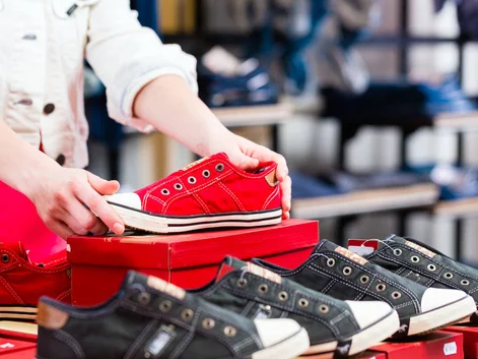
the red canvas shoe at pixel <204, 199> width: 0.10 metres.
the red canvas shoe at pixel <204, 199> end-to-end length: 0.25 metres.
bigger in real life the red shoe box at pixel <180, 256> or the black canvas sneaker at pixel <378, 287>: The red shoe box.
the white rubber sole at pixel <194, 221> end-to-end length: 0.23 metres.
